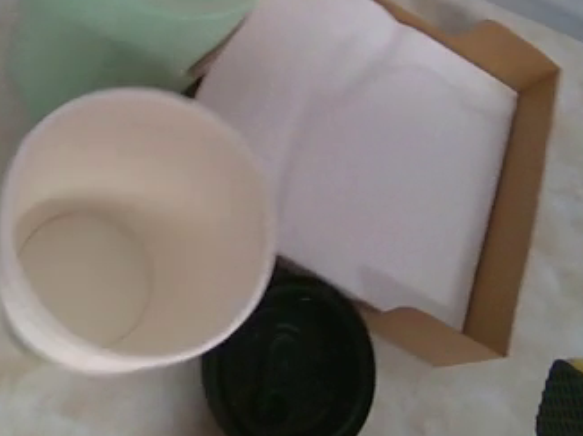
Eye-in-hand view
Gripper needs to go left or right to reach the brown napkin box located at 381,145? Right
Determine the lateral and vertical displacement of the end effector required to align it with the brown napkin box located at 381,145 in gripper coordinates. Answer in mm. 115 millimeters to the right, 125 millimeters down
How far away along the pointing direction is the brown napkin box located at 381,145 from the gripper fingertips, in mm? About 318 millimeters
